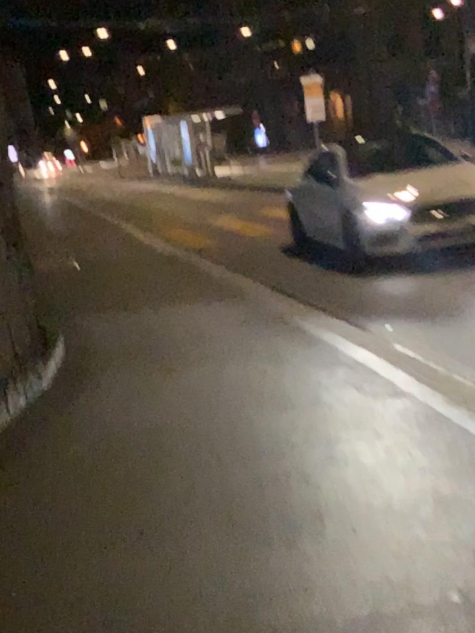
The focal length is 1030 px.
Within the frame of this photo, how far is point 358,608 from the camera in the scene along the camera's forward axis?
335 centimetres

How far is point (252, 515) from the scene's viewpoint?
4.25 metres

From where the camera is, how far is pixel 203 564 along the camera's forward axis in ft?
12.4

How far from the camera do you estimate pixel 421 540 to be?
3863 mm
